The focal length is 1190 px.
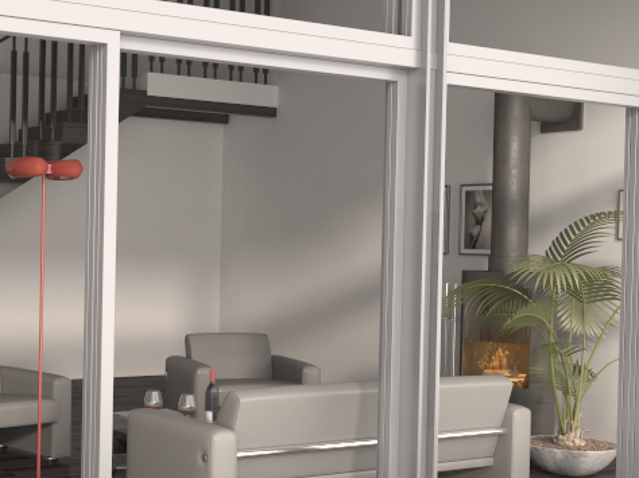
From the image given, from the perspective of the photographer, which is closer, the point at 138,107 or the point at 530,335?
the point at 530,335

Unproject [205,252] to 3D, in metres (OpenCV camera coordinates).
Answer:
(-1.22, 0.14, 12.77)

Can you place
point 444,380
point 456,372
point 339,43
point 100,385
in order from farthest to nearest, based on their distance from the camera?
1. point 456,372
2. point 444,380
3. point 339,43
4. point 100,385

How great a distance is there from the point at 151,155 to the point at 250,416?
23.3 feet

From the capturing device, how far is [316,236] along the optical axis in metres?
11.5

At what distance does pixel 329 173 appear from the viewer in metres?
11.4

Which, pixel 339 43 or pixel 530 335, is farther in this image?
pixel 530 335

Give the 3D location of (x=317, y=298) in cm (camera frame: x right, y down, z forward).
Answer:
(-2, 57, 1150)

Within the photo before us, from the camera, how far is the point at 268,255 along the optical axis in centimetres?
1216

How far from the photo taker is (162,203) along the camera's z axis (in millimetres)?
12433

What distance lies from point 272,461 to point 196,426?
17.5 inches

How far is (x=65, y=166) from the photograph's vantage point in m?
5.61

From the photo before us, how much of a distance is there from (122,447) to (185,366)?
1.34 meters

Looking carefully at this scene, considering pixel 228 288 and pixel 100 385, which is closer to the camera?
pixel 100 385

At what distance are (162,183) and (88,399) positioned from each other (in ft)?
26.0

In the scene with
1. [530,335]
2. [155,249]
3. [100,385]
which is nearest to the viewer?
[100,385]

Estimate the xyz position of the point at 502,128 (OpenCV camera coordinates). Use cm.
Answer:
(130, -79, 875)

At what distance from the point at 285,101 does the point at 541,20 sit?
10.9 ft

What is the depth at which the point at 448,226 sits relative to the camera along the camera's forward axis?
10085 millimetres

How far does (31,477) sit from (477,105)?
489cm

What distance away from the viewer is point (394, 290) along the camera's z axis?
5567mm

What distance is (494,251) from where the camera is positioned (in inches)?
346

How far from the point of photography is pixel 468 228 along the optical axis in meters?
9.90
